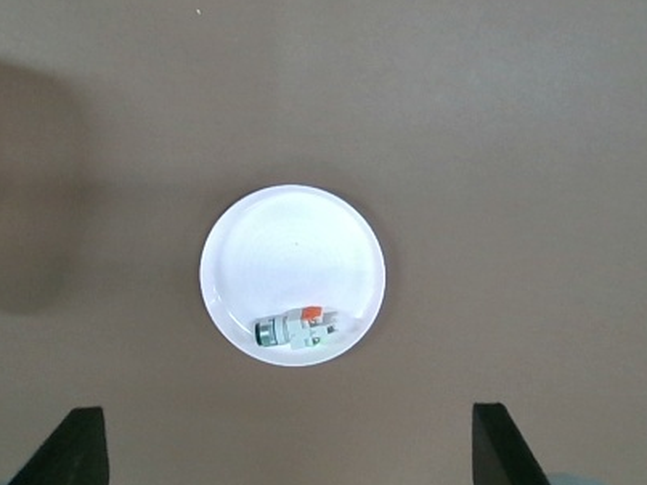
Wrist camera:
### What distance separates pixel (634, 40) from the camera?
57.9 centimeters.

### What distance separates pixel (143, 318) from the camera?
66.3 centimeters.

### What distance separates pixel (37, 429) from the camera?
69.4 centimeters.

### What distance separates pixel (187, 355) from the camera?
66.8 centimeters.

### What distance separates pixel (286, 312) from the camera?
64.6 centimeters.

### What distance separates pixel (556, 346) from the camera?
64.1 centimeters.

